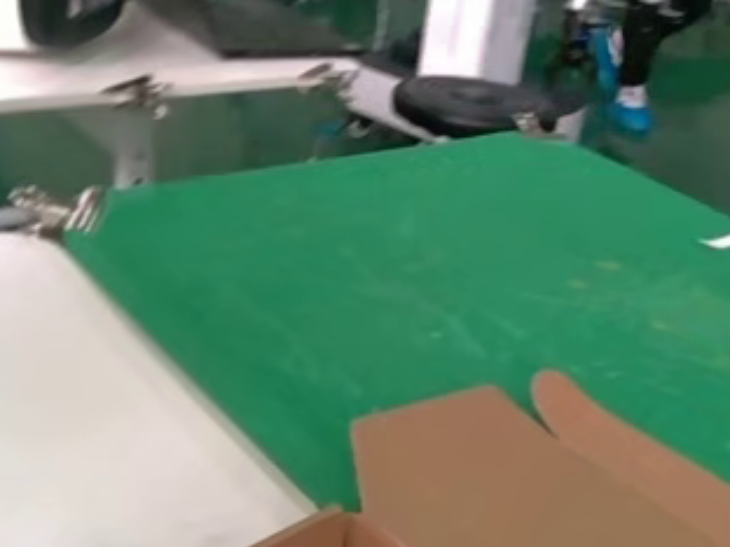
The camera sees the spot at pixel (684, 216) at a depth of 93.2 cm.
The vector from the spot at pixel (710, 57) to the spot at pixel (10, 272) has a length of 458.1 cm.
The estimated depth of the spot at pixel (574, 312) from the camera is 71.8 cm.
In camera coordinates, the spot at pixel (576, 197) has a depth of 94.3 cm.
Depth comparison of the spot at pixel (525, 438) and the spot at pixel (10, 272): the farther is the spot at pixel (10, 272).
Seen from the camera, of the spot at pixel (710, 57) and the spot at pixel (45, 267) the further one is the spot at pixel (710, 57).
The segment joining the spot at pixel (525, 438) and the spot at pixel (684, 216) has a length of 48.3 cm.
